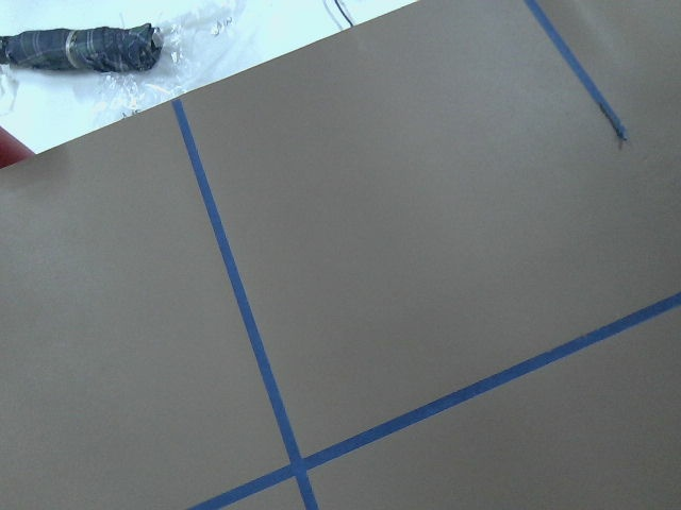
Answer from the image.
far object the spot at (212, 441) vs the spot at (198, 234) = The spot at (198, 234).
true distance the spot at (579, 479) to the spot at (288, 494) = 0.237 m.
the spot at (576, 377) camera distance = 0.423 m.
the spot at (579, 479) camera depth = 0.397 m.
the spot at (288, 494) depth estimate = 0.410 m.
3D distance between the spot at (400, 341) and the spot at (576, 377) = 0.152 m.
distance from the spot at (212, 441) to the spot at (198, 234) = 0.198 m.
